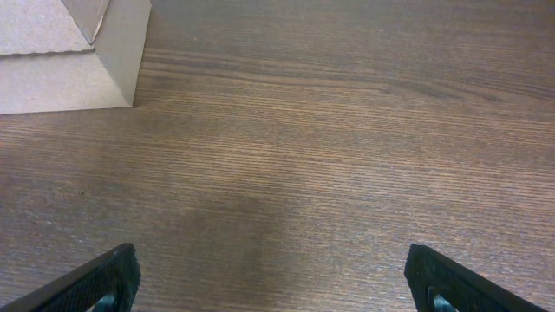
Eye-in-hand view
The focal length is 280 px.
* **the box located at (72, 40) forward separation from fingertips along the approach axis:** 10 centimetres.
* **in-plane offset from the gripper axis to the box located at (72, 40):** Left by 12 centimetres, then up by 6 centimetres.
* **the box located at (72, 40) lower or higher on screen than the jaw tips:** Higher.
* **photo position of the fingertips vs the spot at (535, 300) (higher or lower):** Higher.
